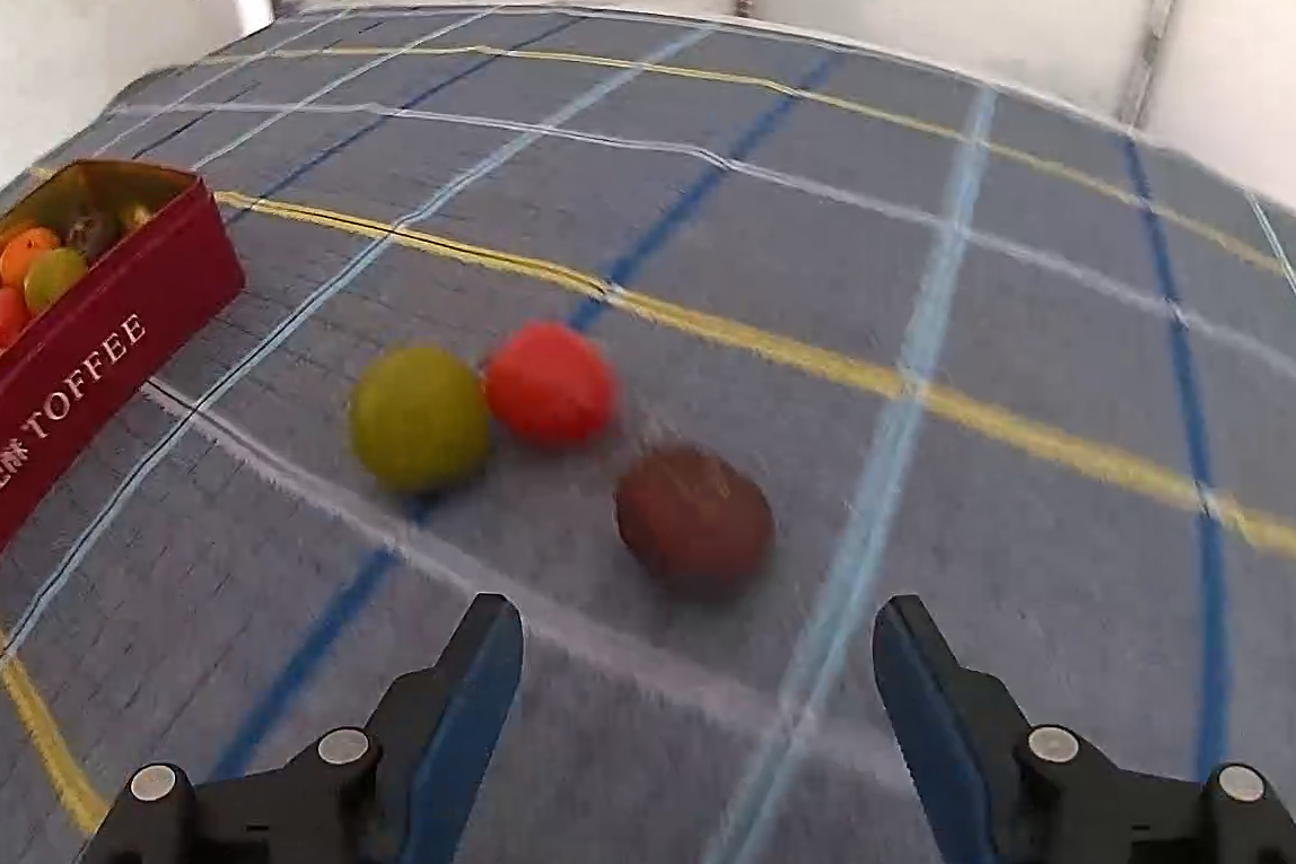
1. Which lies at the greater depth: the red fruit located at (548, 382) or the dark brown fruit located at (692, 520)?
red fruit
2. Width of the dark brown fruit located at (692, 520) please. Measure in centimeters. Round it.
4
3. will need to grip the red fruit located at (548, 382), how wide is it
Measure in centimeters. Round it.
3
